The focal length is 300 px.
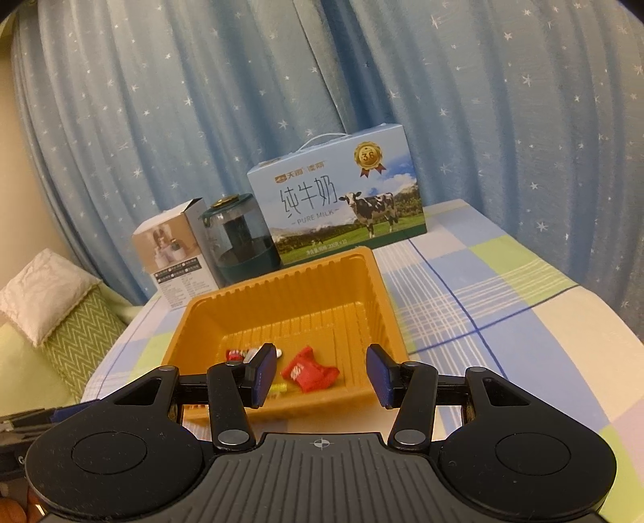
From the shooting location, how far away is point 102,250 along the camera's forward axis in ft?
3.805

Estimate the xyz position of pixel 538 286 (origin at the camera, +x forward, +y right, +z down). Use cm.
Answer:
(31.4, 27.9, 1.2)

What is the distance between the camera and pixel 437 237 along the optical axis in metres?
0.508

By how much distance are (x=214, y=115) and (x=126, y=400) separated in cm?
83.6

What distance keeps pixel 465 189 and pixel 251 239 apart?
1.666ft

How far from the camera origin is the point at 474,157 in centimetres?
60.0

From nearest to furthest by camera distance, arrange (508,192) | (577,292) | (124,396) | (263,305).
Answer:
(124,396) → (577,292) → (263,305) → (508,192)

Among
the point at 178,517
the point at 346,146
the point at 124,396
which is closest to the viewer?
the point at 178,517

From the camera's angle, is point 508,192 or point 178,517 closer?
point 178,517

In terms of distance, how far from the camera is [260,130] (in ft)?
2.426

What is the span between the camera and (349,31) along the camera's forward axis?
538mm

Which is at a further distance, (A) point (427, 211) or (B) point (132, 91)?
(B) point (132, 91)

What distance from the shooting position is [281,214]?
1.677 feet

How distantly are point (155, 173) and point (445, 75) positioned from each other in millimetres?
910

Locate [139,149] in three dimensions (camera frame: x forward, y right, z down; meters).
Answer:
(0.827, -0.615, -0.437)

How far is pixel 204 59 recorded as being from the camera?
1.996 ft

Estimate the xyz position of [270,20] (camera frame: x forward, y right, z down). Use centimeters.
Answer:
(47.4, -11.0, -56.1)

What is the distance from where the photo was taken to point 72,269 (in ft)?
3.199

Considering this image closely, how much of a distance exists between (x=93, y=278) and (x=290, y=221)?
1.079 metres

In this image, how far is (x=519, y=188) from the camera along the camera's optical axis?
607 millimetres

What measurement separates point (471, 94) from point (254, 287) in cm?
61.0

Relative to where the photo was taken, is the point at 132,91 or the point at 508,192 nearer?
the point at 508,192

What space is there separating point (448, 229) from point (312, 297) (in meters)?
0.296
